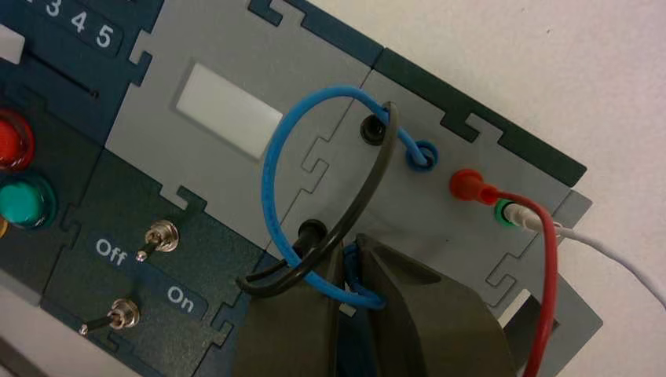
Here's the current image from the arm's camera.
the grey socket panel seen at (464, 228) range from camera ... 14.9 cm
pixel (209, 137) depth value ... 16.0 cm
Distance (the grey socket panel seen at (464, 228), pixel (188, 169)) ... 13.3 cm
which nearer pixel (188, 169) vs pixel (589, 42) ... pixel (188, 169)
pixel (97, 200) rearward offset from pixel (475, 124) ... 3.5 cm
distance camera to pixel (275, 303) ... 7.6 cm
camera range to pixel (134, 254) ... 17.8 cm
